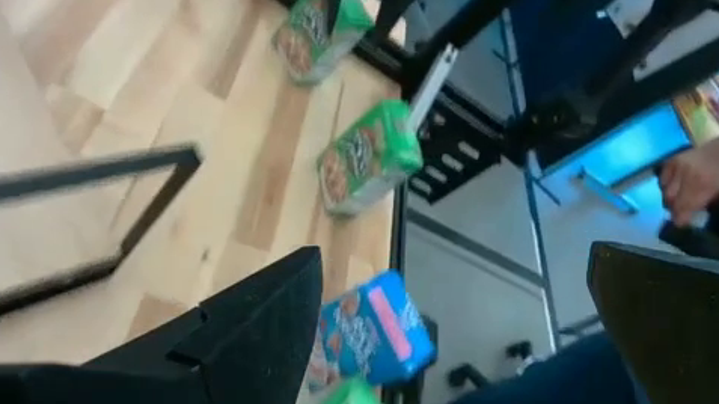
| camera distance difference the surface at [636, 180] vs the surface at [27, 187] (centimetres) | 319.2 |
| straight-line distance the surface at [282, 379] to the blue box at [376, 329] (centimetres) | 29.5 |
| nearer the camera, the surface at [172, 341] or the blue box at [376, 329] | surface at [172, 341] |
